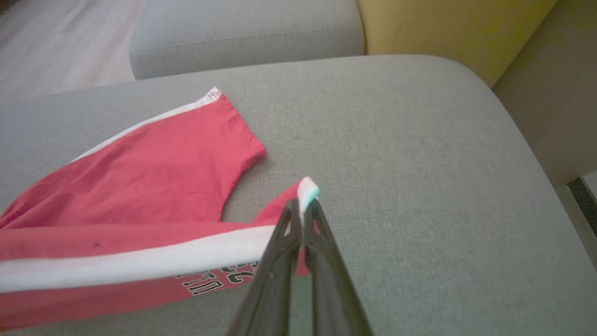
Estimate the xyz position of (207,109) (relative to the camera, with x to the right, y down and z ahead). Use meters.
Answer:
(-0.124, -0.104, 0.311)

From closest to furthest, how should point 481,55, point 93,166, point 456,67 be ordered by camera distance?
point 93,166
point 456,67
point 481,55

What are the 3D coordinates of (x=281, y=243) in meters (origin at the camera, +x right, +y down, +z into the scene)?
(-0.006, 0.020, 0.079)

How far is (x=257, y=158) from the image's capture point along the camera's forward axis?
267 mm

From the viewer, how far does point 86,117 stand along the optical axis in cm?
33.7

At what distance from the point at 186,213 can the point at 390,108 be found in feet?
0.930

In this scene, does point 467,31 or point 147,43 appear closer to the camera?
point 467,31

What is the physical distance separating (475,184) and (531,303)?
0.402ft

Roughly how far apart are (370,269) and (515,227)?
0.161m

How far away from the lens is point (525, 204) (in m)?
0.243

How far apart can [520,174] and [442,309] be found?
194mm

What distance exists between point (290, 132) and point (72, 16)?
2.052 meters

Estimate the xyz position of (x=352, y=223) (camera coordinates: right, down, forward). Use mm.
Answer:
(54, 38, 235)

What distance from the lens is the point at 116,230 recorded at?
0.612ft

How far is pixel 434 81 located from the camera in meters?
0.342

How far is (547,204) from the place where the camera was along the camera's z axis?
0.246m

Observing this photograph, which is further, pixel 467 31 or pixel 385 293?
pixel 467 31

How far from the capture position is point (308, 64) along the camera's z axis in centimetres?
37.4

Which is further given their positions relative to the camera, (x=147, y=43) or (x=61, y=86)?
(x=61, y=86)

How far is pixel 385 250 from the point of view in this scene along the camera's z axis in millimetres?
223

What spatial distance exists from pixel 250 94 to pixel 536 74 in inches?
22.53

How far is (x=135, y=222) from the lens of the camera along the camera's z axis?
230 mm

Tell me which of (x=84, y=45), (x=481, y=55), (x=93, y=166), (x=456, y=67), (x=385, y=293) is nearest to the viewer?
(x=385, y=293)
